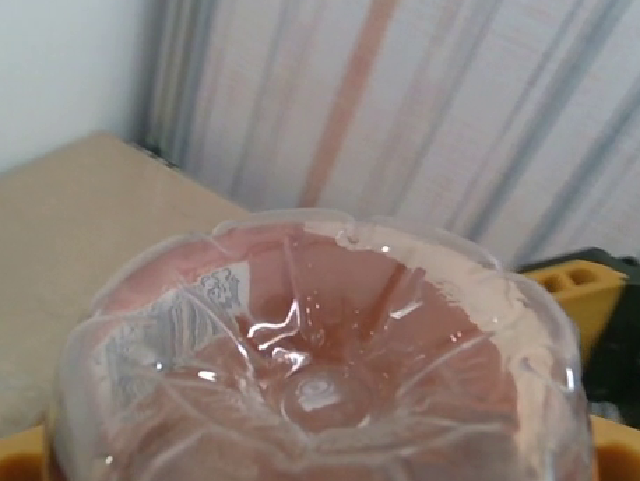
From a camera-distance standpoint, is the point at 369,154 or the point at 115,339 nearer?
the point at 115,339

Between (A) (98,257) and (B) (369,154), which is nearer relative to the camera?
(A) (98,257)

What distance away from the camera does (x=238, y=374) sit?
8.2 centimetres

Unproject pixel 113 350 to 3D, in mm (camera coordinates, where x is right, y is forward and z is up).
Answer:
(-29, 77, -15)

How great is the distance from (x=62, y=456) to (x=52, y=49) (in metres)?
0.70

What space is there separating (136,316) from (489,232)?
682 mm

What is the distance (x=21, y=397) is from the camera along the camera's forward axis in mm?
470

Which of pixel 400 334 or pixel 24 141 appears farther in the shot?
pixel 24 141

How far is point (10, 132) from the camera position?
0.65m

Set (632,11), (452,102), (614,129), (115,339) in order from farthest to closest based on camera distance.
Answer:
(452,102) > (614,129) > (632,11) > (115,339)

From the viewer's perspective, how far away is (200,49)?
2.482 ft

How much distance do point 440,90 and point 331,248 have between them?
0.60 meters

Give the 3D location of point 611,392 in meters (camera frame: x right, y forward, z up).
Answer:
(0.124, 0.236, -0.064)

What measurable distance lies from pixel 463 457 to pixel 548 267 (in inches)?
6.80

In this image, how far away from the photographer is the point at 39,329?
1.722ft

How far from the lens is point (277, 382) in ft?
0.28

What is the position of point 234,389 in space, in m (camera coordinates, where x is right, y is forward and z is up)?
(-0.012, 0.078, -0.021)

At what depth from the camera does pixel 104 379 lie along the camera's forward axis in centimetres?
7.3

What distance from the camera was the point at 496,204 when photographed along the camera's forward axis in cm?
69.4

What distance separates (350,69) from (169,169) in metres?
0.30

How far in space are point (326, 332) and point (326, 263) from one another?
0.01 meters

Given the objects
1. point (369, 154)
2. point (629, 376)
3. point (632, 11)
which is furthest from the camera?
point (369, 154)

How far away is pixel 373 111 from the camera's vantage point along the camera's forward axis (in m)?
0.70
